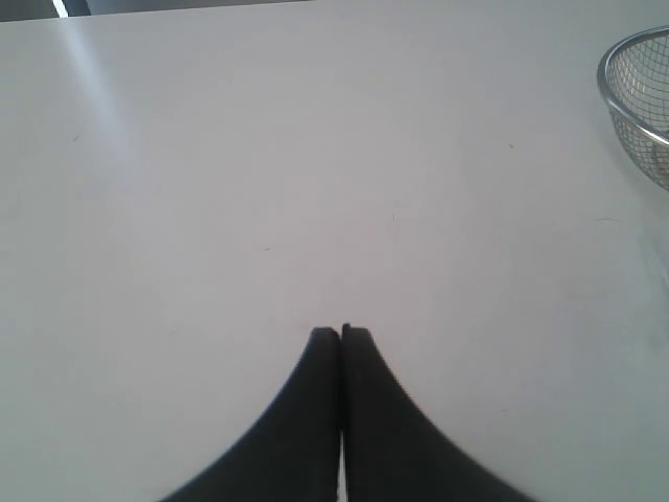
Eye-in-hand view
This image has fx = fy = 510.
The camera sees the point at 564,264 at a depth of 306 millimeters.
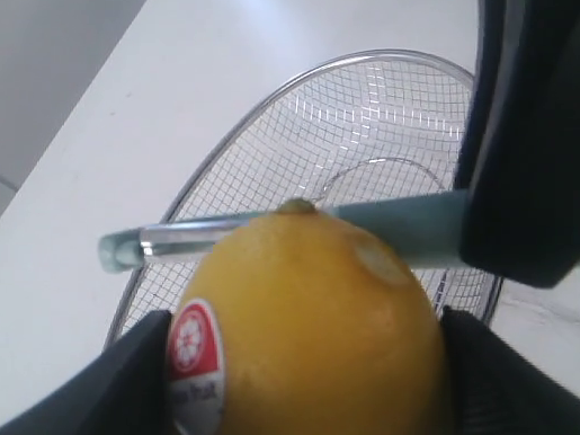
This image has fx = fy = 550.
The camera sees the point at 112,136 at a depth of 560 millimeters.
